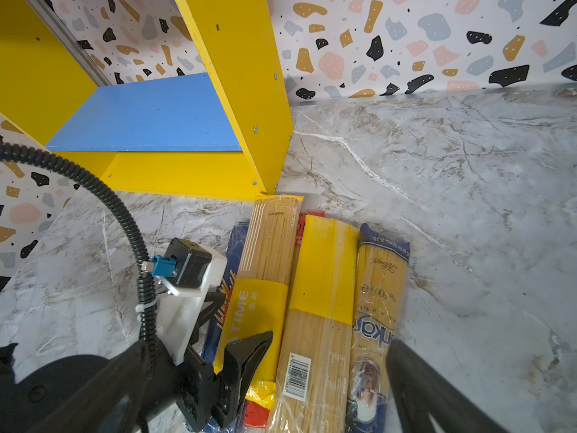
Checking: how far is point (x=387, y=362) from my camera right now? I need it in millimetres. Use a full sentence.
The camera depth at point (x=387, y=362) is 100 mm.
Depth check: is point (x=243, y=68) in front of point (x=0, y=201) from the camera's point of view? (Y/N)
Y.
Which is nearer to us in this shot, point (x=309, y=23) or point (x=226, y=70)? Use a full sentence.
Between point (x=226, y=70) and point (x=309, y=23), the nearer to the camera turns out to be point (x=226, y=70).
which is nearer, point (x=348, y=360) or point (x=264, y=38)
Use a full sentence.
Between point (x=348, y=360) and point (x=264, y=38), the one more in the foreground is point (x=348, y=360).
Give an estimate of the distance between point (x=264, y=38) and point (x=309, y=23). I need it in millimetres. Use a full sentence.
In the real scene, point (x=264, y=38) and point (x=309, y=23) are separated by 184 mm, point to point.
